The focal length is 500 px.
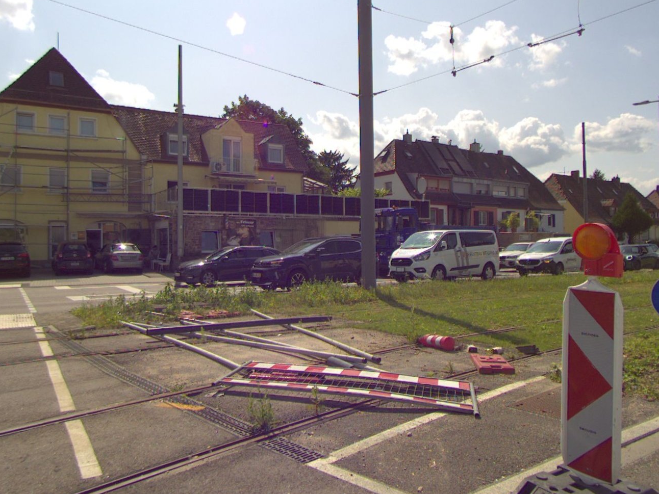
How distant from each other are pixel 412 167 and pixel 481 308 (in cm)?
3637

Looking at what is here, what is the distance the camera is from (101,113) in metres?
28.0

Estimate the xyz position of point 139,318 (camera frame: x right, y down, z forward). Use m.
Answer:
(-3.48, 1.26, 8.95)

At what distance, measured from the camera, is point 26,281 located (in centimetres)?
1811

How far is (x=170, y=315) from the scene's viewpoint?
957cm

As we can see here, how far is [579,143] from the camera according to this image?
48.1 meters

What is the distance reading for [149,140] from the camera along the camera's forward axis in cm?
3010

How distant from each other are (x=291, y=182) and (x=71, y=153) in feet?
47.7

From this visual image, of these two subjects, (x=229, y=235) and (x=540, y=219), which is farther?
(x=540, y=219)

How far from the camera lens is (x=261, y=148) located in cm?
3454

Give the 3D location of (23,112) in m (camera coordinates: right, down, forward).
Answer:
(-16.90, -7.12, 26.07)

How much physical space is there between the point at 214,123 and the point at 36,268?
614 inches

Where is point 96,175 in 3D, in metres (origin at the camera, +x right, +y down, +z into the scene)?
(-13.60, -3.98, 28.03)

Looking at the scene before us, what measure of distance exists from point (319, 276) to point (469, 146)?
4611cm

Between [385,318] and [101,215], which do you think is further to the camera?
[101,215]

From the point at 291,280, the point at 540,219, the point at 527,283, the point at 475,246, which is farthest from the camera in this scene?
the point at 540,219

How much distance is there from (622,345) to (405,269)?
11440mm

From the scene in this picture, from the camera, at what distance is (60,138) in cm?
2679

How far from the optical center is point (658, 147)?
89.1ft

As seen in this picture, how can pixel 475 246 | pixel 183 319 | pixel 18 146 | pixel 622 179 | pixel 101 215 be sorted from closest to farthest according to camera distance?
1. pixel 183 319
2. pixel 475 246
3. pixel 18 146
4. pixel 101 215
5. pixel 622 179

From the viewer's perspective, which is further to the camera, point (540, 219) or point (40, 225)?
point (540, 219)

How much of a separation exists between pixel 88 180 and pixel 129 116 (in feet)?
17.8

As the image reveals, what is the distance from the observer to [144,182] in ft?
96.8
